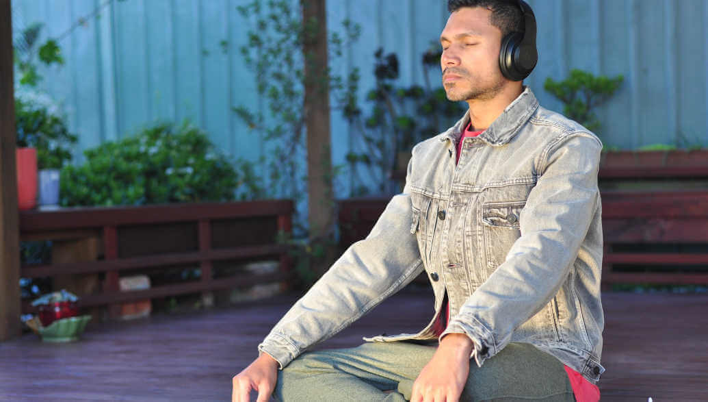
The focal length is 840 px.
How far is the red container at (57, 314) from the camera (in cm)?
433.6
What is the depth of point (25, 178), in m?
4.809
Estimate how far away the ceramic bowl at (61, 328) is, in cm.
431.2
